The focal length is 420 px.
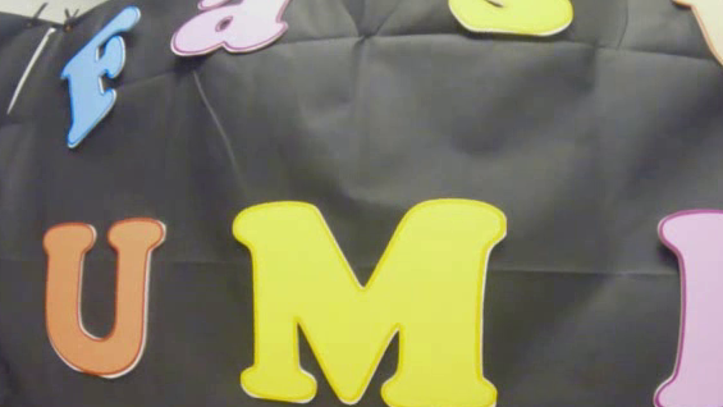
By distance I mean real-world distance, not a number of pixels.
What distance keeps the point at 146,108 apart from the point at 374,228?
1.633ft

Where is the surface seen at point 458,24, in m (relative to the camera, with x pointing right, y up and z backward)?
(0.134, 0.320, -0.557)

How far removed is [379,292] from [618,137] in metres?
0.396

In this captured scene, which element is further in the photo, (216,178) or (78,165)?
(78,165)

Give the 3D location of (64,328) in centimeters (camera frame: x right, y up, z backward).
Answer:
(-56.6, -21.1, -58.3)

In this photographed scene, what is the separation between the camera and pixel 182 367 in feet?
1.739

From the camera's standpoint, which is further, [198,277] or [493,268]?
[198,277]

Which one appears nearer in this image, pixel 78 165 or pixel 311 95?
pixel 311 95

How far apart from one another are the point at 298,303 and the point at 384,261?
0.129 metres

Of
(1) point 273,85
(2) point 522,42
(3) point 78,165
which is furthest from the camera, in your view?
(3) point 78,165

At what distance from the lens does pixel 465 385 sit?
437 mm

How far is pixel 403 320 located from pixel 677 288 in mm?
355

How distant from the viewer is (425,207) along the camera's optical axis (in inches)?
19.59

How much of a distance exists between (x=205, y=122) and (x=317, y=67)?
7.76 inches

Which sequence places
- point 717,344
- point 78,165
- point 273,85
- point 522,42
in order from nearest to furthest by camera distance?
1. point 717,344
2. point 522,42
3. point 273,85
4. point 78,165

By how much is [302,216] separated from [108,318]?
1.313 feet

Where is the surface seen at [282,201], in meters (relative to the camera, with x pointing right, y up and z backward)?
(-0.106, 0.006, -0.548)

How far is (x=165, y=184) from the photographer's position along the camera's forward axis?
2.004ft

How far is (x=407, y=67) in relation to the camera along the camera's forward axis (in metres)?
0.557

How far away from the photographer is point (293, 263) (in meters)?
0.523

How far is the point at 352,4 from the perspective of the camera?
0.611 m

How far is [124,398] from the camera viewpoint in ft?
1.739

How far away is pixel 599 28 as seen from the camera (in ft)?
1.652
